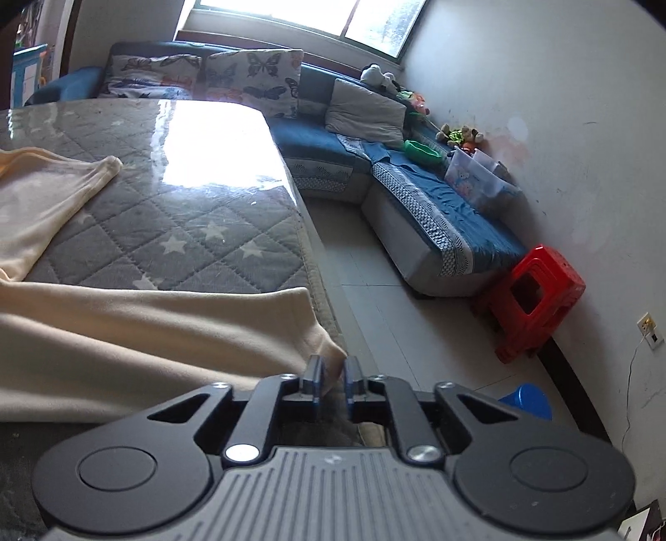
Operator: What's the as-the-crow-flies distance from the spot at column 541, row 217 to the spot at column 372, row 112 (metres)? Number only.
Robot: 1.375
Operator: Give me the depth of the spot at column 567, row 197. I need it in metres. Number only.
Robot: 1.369
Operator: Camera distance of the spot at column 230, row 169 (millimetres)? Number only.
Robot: 335
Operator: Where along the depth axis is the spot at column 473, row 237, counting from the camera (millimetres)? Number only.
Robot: 1358
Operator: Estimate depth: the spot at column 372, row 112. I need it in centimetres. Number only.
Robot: 198.3
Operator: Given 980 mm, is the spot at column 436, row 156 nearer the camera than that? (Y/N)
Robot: N.
